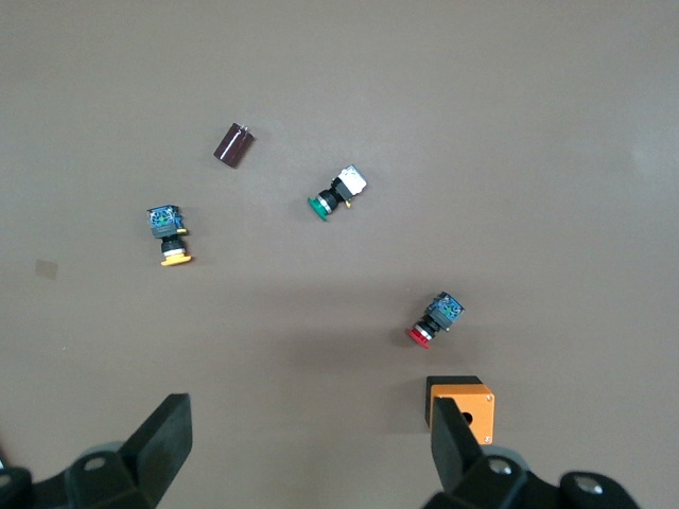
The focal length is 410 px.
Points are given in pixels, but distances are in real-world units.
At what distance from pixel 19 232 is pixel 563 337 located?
0.788m

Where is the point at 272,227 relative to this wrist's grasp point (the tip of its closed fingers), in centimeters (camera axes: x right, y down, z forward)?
(-8.6, -10.0, 40.7)

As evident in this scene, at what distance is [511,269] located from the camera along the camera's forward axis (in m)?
0.581

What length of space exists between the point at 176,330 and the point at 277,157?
284mm

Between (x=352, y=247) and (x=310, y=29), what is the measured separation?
29.8 centimetres

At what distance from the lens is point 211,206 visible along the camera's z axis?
567 millimetres

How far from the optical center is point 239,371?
592 mm

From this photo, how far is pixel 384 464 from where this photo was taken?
24.02 inches

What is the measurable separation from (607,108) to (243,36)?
0.504 metres

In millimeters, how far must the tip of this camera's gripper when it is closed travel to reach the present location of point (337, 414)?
470

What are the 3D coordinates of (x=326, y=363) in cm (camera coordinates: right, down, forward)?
(-2.3, 15.4, 59.3)

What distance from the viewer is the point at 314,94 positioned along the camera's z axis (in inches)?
21.72

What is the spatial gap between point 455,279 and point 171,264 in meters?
0.390

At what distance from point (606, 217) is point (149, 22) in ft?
2.231

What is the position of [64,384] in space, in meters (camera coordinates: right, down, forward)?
(-0.405, 0.187, 0.592)

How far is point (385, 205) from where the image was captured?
0.569 m

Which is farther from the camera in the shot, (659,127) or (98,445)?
(98,445)

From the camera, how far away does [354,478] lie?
0.612 metres

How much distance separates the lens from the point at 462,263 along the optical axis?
0.579 meters

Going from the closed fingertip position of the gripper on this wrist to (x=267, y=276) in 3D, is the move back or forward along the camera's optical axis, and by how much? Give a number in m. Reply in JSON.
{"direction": "forward", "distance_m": 0.414}

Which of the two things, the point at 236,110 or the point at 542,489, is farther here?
the point at 236,110

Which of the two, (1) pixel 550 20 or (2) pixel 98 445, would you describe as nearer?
(1) pixel 550 20

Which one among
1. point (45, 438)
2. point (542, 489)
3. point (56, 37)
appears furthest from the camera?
point (45, 438)

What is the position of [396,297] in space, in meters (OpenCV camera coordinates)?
(0.077, 0.058, 0.583)

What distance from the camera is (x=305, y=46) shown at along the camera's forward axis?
545mm

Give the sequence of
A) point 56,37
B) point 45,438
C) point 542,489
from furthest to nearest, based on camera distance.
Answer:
point 45,438
point 56,37
point 542,489

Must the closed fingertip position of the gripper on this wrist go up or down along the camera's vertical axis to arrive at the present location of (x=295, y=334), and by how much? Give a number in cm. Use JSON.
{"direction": "down", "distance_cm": 5.2}
